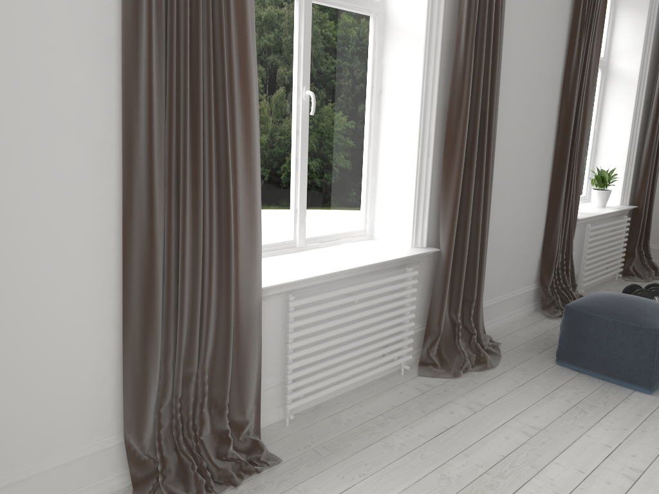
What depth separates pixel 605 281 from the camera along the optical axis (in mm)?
5254

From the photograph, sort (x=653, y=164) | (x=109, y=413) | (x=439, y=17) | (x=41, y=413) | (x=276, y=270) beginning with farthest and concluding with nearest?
1. (x=653, y=164)
2. (x=439, y=17)
3. (x=276, y=270)
4. (x=109, y=413)
5. (x=41, y=413)

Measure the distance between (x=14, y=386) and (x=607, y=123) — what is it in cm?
528

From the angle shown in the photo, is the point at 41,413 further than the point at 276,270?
No

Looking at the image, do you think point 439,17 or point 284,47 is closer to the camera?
point 284,47

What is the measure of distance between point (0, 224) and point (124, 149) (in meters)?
0.43

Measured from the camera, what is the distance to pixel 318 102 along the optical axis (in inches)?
115

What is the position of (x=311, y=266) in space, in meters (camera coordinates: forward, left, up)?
(2.67, 0.09, -0.09)

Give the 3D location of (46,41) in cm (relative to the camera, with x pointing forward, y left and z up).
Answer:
(168, 83, 60)

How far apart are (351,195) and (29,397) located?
6.35 ft

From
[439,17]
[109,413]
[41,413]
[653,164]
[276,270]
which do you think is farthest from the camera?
[653,164]

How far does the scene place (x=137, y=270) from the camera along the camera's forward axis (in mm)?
1923

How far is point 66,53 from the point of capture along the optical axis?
5.64 ft

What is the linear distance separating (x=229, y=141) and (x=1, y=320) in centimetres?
92

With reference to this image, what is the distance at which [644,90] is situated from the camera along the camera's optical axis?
16.8 ft

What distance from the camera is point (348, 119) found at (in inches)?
122

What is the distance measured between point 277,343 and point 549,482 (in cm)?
123

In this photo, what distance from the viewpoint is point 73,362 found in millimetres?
1907

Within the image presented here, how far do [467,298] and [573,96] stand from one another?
1751mm

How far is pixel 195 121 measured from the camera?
1.92m

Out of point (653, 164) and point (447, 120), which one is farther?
point (653, 164)

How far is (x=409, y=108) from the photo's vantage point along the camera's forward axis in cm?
306

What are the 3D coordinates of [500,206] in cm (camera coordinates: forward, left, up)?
(371, -111, 27)
